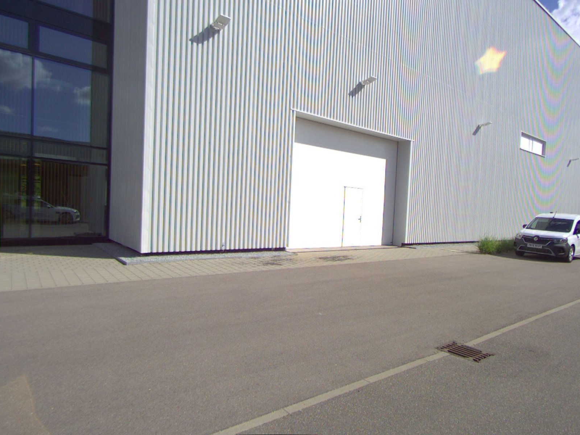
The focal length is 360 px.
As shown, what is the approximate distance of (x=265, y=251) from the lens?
10.6 meters

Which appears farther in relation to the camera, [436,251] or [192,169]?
[436,251]

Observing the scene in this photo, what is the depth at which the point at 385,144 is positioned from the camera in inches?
611

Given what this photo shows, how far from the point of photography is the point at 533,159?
2431cm

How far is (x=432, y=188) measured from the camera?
55.0ft

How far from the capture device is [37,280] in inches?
233

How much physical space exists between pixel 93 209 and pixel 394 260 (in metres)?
9.61

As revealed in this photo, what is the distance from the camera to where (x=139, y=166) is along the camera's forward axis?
8616mm

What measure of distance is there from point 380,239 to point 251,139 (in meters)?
7.86

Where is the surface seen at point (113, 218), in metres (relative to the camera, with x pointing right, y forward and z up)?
(-5.52, 10.96, -0.04)

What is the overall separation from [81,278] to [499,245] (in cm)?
1574

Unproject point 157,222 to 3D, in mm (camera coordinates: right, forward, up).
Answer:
(-3344, 8902, -123)

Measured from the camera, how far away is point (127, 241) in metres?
9.50

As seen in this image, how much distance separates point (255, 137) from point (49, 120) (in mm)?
6194

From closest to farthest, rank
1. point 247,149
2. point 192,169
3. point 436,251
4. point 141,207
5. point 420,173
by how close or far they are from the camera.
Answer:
point 141,207, point 192,169, point 247,149, point 436,251, point 420,173

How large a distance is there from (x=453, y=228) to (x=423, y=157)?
14.3 ft

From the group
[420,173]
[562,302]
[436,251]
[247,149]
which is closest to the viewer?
[562,302]

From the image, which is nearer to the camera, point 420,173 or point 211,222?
point 211,222

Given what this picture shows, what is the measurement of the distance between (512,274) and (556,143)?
23.0m

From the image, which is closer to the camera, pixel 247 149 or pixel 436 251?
pixel 247 149

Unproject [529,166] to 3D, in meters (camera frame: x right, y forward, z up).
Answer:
(15.74, 24.04, 3.21)

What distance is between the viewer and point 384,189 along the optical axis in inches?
614

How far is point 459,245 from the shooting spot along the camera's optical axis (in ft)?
52.7
